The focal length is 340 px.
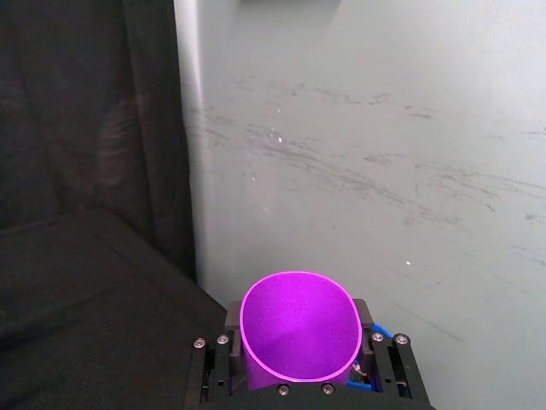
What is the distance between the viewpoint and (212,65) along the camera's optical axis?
32.41 inches

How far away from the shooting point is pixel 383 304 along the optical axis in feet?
2.03

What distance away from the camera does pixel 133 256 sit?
24.31 inches

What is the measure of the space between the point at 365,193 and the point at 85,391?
1.587ft

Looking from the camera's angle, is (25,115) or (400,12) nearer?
(400,12)

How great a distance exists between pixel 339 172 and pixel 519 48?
12.16 inches

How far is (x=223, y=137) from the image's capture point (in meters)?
0.87

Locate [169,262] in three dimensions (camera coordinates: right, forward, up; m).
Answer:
(-0.186, 0.605, -0.103)

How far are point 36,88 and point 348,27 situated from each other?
59.5 cm

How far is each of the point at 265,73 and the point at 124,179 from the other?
16.67 inches

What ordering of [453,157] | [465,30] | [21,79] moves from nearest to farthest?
1. [465,30]
2. [453,157]
3. [21,79]

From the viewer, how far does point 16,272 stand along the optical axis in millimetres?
558

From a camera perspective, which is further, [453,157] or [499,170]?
[453,157]

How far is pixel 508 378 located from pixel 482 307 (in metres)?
0.11

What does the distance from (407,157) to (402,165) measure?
0.048ft

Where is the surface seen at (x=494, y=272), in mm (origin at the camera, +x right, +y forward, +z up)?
(306, 459, -93)

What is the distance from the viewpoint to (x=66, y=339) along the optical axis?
1.432 feet

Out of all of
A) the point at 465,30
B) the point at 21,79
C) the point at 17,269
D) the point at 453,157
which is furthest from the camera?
the point at 21,79

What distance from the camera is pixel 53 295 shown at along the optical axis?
1.680 ft

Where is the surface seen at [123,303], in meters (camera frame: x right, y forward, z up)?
(-0.225, 0.504, -0.148)

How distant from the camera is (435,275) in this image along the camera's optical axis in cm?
52.6

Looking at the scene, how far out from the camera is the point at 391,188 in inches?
21.42

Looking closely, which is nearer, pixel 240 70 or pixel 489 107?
pixel 489 107
